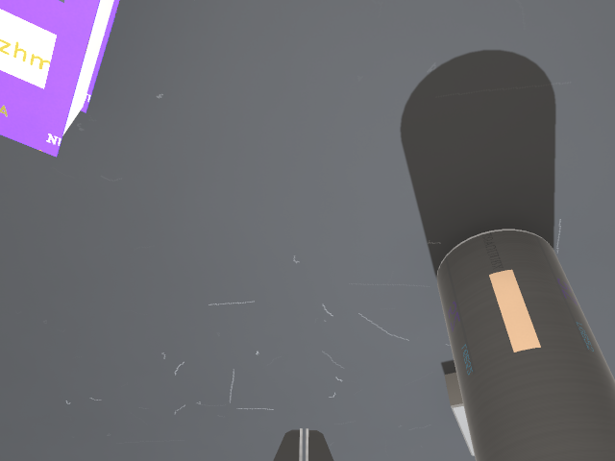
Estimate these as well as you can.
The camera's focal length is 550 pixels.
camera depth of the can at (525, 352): 186 millimeters
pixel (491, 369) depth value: 190 millimeters
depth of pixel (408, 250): 247 millimeters
